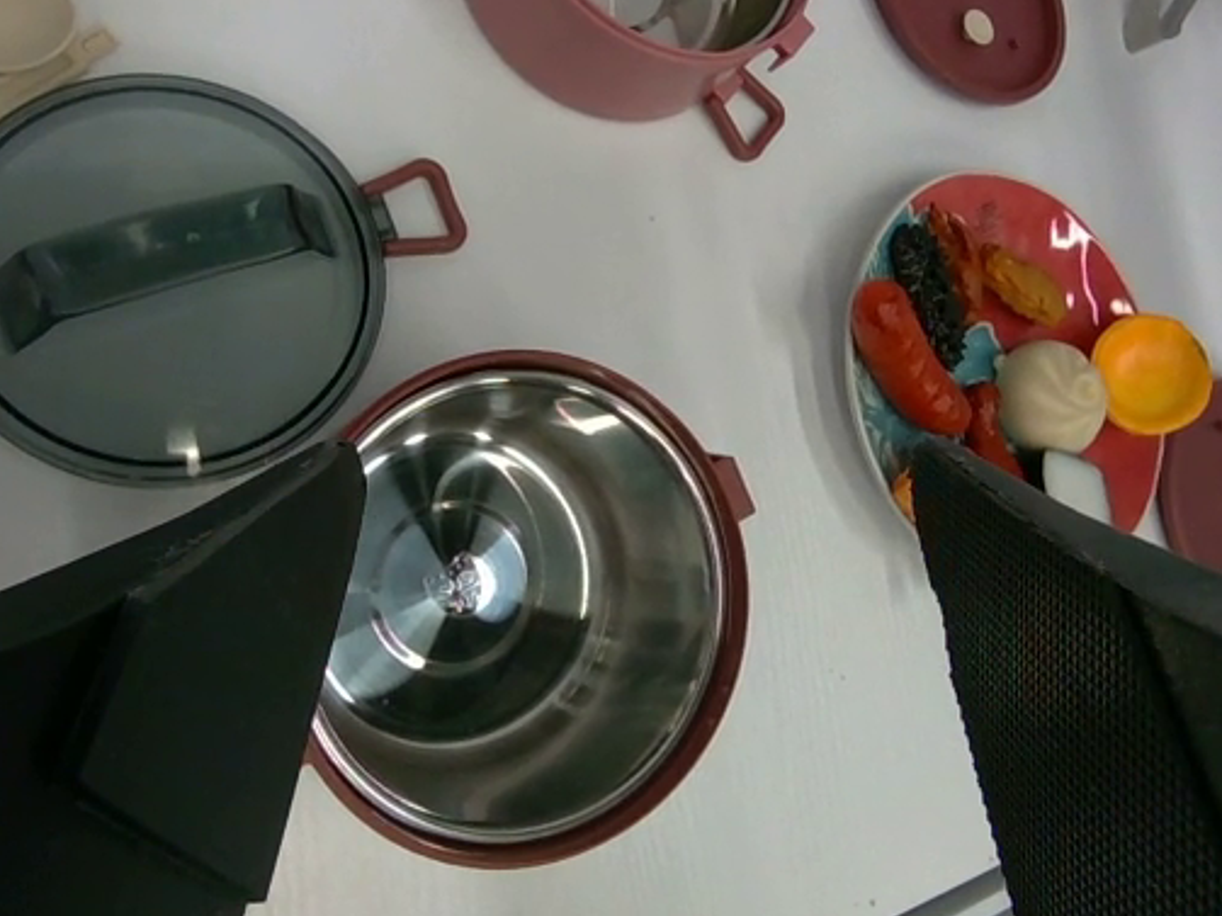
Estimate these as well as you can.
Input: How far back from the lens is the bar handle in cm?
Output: 28.8
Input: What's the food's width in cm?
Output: 5.2
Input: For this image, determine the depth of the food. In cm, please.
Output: 47.3
